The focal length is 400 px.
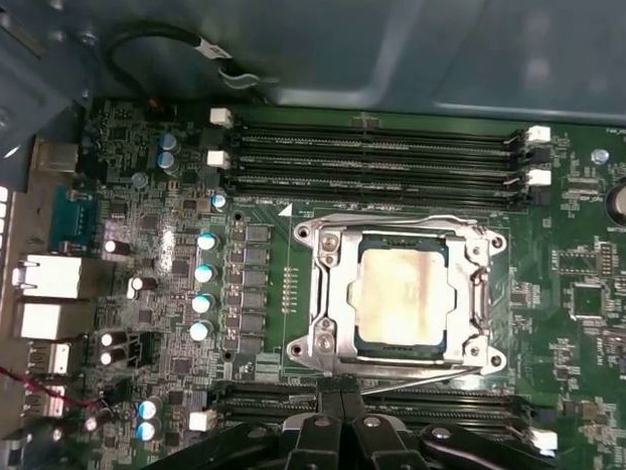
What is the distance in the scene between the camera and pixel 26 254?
6.48 inches

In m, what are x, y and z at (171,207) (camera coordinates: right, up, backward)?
(-0.069, 0.013, -0.194)

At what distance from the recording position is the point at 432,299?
0.597 feet

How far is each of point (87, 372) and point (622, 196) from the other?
0.268 m

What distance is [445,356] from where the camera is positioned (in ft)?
0.592

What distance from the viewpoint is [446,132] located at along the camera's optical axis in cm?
19.8

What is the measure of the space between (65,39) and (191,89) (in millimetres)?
57

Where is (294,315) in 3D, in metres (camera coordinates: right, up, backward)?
(-0.009, -0.038, -0.188)

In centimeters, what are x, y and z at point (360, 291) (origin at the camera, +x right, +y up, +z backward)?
(2.2, -2.6, -18.3)

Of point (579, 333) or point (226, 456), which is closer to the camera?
point (226, 456)

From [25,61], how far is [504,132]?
20.0cm

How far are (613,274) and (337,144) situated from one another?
149mm

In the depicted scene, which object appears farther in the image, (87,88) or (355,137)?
(355,137)

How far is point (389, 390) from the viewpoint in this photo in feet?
0.600

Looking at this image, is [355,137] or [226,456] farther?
[355,137]

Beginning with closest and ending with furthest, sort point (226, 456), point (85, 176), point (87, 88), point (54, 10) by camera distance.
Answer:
point (226, 456), point (54, 10), point (87, 88), point (85, 176)

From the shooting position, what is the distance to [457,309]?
182 millimetres

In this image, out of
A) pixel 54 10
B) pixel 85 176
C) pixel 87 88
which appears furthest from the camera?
pixel 85 176

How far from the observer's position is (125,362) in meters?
0.184

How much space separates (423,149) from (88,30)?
0.488 ft

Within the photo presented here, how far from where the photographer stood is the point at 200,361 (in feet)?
0.610

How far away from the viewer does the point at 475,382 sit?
184 mm
